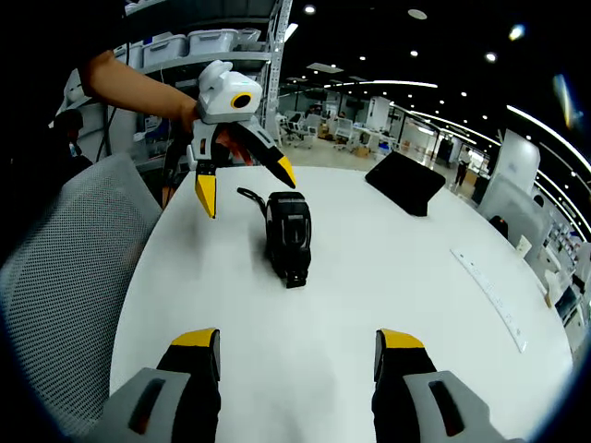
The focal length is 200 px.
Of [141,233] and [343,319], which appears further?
[141,233]

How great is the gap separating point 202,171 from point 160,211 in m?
0.223

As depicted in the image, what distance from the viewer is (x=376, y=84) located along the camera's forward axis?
3860 mm

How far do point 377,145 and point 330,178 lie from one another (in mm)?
4148

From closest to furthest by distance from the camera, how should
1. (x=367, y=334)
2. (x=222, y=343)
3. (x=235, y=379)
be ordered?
1. (x=235, y=379)
2. (x=222, y=343)
3. (x=367, y=334)

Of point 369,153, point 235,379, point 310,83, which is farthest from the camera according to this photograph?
point 310,83

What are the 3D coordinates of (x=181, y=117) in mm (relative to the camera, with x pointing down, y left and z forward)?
(-181, 178, 223)

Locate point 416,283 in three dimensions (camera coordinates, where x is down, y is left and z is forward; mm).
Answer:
(75, -182, 252)

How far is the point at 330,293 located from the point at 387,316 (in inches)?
3.05

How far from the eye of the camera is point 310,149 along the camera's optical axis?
3681 mm

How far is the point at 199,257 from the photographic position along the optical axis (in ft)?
0.799

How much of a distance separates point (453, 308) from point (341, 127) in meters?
4.470

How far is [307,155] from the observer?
3.207 m

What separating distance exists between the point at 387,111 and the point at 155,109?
19.172 ft

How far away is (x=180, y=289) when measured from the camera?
0.646 ft

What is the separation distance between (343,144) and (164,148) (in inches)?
154.49

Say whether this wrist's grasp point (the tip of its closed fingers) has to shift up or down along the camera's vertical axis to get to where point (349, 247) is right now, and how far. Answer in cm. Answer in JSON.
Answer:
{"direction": "up", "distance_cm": 4.1}

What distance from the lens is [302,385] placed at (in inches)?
5.37

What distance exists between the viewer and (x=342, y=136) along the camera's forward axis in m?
3.941

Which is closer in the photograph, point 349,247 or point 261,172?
point 349,247

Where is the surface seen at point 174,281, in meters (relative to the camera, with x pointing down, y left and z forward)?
(0.057, 0.152, 0.204)

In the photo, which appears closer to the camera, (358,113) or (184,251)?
(184,251)

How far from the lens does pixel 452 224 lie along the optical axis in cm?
44.5

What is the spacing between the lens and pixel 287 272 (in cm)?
21.9

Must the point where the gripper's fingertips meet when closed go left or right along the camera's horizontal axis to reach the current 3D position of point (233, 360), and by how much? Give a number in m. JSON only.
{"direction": "left", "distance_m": 0.063}

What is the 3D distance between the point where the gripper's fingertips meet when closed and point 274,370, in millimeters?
68

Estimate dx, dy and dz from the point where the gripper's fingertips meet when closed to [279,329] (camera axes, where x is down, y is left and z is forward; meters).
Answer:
(0.033, 0.022, 0.056)
